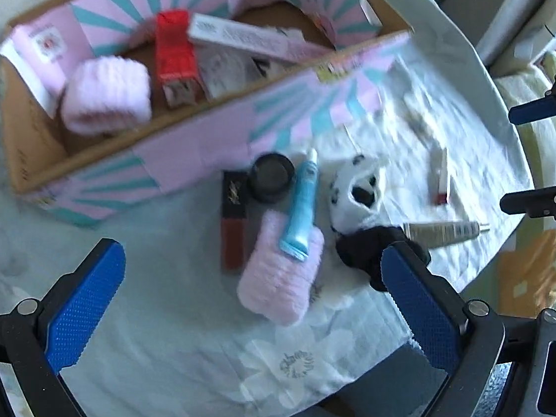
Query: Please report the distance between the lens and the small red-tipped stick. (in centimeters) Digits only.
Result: 28
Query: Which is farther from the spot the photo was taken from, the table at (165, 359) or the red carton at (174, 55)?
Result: red carton
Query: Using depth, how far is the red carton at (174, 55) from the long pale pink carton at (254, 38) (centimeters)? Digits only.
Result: 7
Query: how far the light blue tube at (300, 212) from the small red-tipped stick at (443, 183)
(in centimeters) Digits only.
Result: 17
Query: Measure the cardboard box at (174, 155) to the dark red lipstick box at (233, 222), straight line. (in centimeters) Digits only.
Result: 7
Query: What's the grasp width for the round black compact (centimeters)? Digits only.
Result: 3
